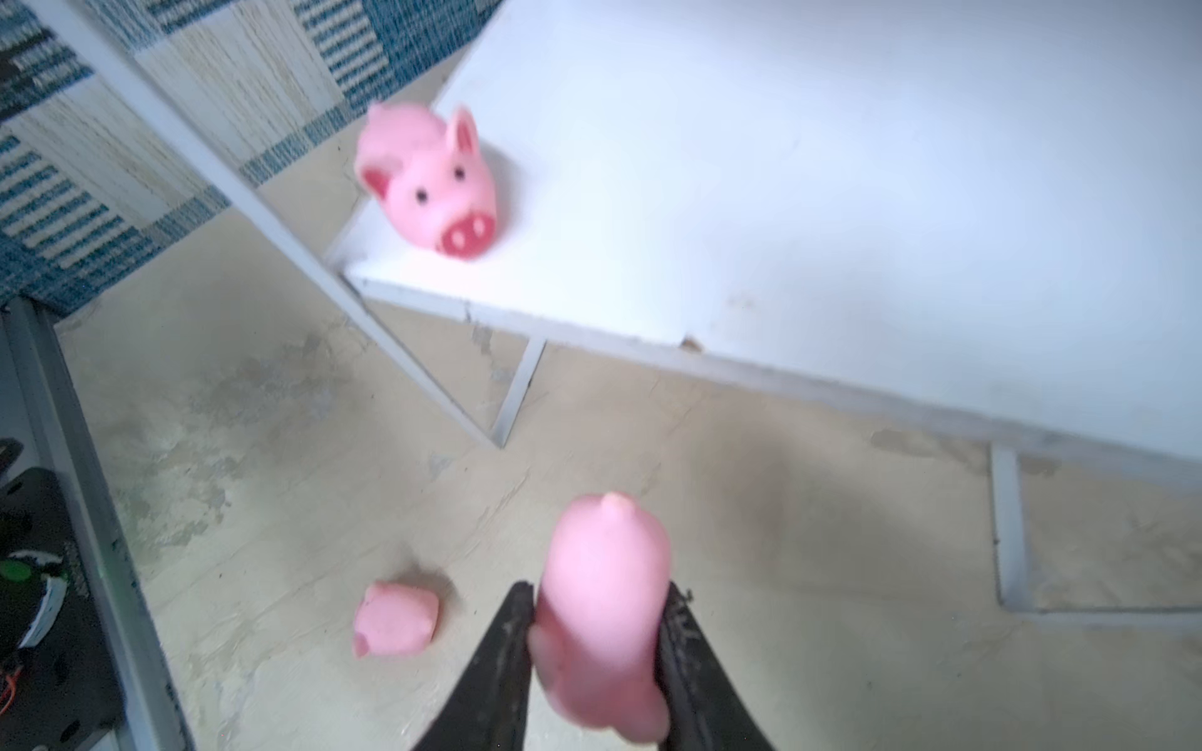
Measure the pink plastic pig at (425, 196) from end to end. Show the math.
Physical span: about 3.5 cm
Edge pixels: (421, 246), (432, 113)
Span in pixels = sqrt((432 - 421)^2 + (246 - 113)^2) = 133 px
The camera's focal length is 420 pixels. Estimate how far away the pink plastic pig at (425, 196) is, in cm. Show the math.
Distance from the camera = focal length * physical span / span in pixels = 420 * 3.5 / 133 = 11.1 cm
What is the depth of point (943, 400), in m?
0.091
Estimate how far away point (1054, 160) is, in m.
0.115
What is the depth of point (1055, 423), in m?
0.086
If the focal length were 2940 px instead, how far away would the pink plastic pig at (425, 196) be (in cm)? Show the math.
Distance from the camera = focal length * physical span / span in pixels = 2940 * 3.5 / 133 = 77.4 cm
